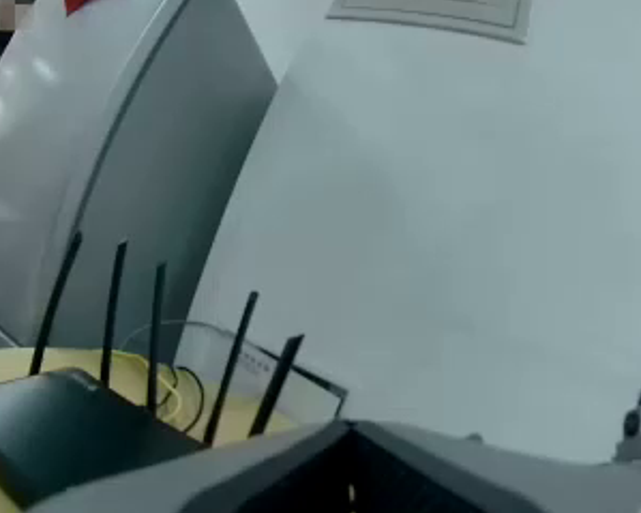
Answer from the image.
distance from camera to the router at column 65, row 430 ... 236 millimeters.
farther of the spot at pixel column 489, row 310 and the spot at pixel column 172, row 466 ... The spot at pixel column 489, row 310.
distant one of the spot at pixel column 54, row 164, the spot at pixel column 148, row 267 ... The spot at pixel column 148, row 267.
